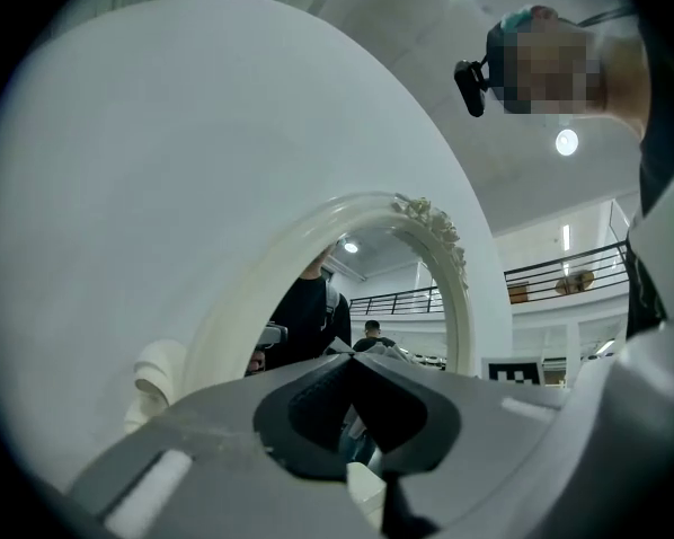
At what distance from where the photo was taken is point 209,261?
0.473 feet

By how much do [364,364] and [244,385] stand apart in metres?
0.064

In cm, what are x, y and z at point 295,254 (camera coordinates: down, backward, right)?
(-1.4, -15.9, -3.9)

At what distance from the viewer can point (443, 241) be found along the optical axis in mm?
327

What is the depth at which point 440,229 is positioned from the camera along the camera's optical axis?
0.316 metres

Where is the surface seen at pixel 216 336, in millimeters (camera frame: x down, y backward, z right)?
(52, -113, -93)

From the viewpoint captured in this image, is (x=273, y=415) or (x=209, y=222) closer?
(x=273, y=415)

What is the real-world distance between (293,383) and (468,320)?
0.437m

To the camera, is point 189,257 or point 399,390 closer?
point 399,390

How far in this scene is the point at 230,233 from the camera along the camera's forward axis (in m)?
0.157

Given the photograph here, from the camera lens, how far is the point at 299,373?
3.18 inches

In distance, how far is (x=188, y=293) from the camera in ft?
0.433

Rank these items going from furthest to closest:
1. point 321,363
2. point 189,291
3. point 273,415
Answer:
point 189,291, point 321,363, point 273,415

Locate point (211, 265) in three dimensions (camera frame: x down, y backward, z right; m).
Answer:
(-0.003, -0.145, -0.121)

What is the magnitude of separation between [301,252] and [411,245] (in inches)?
11.09

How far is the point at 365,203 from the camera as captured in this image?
224 millimetres

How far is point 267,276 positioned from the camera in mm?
143

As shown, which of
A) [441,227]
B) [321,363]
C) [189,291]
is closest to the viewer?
[321,363]

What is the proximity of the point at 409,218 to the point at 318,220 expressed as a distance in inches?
7.17

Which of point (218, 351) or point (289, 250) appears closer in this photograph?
point (218, 351)

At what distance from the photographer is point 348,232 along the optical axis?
0.207 meters

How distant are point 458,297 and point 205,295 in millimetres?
471

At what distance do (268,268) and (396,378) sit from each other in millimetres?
126
